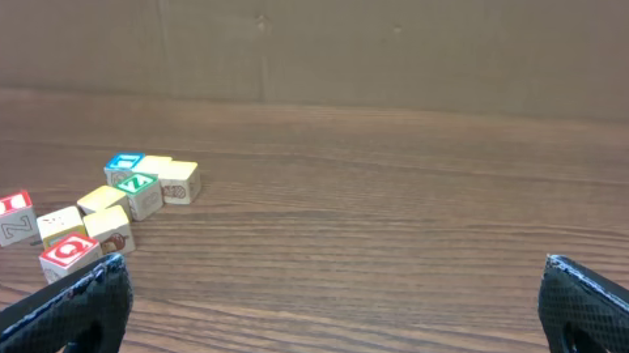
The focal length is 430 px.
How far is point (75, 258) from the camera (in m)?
0.311
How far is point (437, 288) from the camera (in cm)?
32.8
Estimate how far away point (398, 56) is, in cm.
60.2
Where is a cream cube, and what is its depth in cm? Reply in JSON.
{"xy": [107, 222], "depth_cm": 34.7}
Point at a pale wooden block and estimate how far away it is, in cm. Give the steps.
Pixel: (12, 216)
Opposite edges: (5, 196), (21, 239)
Span in pixels = sqrt((21 - 5)^2 + (239 - 196)^2) = 46 px
True span ≈ 4.1 cm
Depth = focal length * true span / span in pixels = 430 * 4.1 / 46 = 38.3 cm
